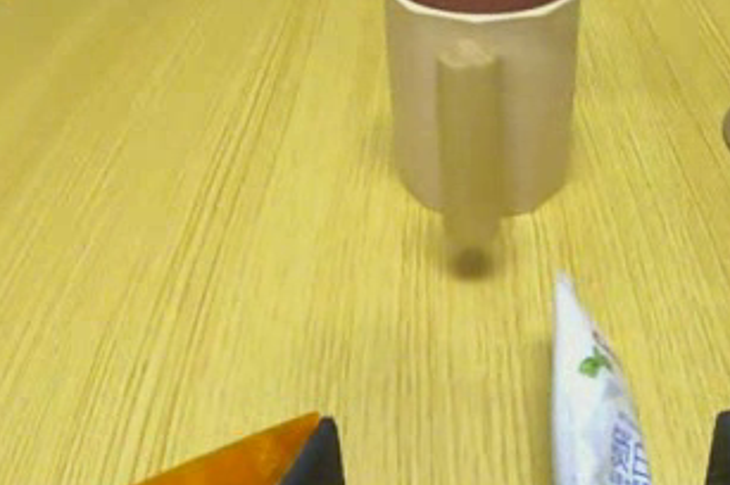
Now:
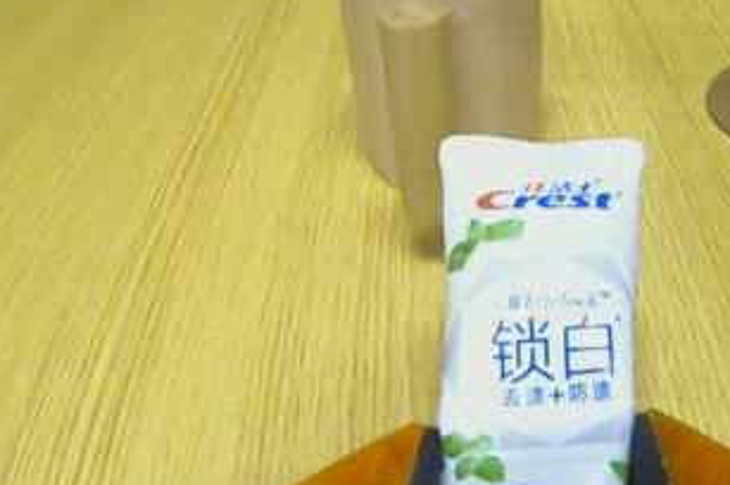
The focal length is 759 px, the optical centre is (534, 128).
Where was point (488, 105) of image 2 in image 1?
[528, 139]
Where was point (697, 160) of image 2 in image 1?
[714, 188]
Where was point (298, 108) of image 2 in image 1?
[331, 125]
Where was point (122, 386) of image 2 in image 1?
[170, 397]
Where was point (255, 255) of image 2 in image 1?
[296, 271]
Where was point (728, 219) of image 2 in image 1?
out of view
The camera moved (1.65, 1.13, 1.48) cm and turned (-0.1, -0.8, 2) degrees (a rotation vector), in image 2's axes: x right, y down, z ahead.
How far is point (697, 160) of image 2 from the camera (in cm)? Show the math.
Match in image 1: (714, 188)
Lens distortion: too large to triangulate
Depth by eye ≈ 30.1 cm
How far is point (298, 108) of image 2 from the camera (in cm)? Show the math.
Match in image 1: (331, 125)
Lens distortion: too large to triangulate
Depth by eye ≈ 33.4 cm
